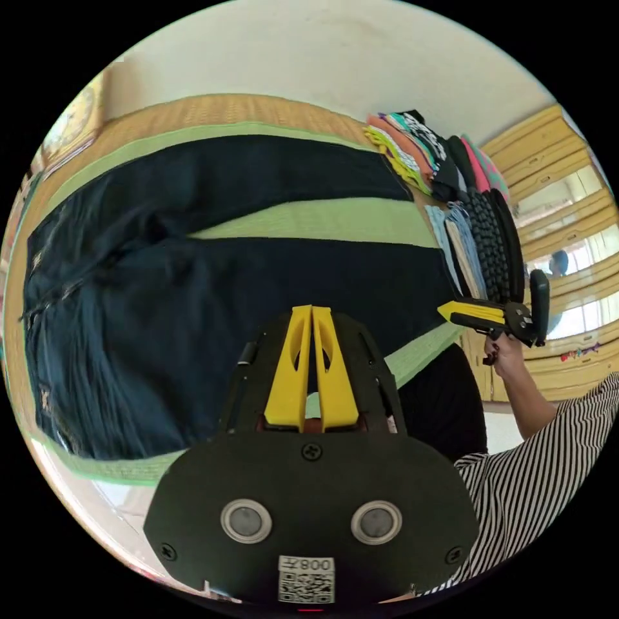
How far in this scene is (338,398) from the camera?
0.224 ft

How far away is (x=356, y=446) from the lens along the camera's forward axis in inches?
1.87

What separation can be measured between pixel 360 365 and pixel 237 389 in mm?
57

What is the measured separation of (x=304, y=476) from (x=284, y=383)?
0.129 ft

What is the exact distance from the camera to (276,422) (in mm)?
61

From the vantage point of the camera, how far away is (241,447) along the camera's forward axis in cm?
4.7

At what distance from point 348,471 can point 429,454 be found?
2.9 cm

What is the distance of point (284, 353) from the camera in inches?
3.43

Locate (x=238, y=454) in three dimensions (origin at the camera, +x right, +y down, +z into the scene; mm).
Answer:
(-24, 44, 45)

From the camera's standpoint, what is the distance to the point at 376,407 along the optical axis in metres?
0.064

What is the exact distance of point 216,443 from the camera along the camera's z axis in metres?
0.047

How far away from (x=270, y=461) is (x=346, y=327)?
7.8cm

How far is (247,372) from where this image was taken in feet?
0.254

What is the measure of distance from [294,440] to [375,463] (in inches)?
1.05

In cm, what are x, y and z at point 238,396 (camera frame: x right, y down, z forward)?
(-3.1, 3.4, 6.8)

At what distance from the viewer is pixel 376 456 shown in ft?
0.146

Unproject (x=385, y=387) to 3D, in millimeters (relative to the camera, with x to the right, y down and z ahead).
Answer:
(32, 31, 73)

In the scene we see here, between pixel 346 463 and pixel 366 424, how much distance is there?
0.019m
